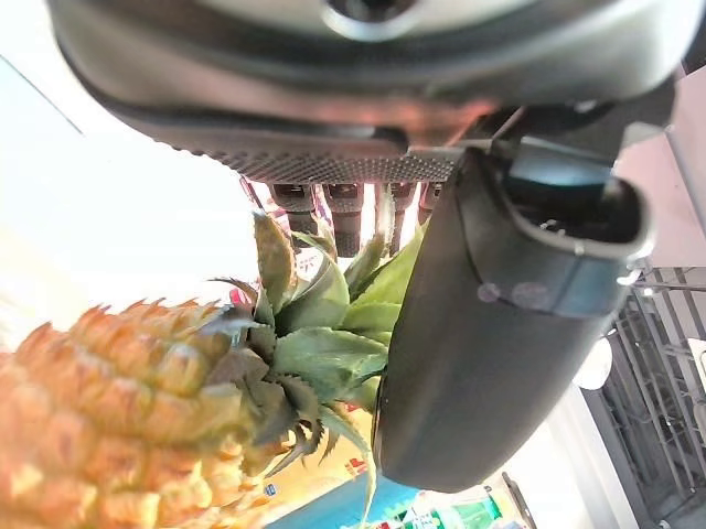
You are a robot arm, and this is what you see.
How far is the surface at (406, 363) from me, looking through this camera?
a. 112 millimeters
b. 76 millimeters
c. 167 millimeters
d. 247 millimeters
b
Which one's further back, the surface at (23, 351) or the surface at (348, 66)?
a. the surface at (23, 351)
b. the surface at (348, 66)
a
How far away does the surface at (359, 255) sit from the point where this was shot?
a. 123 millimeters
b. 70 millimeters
a
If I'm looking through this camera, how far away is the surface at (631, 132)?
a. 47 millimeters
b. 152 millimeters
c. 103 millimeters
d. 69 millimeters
a
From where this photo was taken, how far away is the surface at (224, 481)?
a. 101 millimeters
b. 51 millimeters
a
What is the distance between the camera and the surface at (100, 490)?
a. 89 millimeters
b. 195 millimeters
a
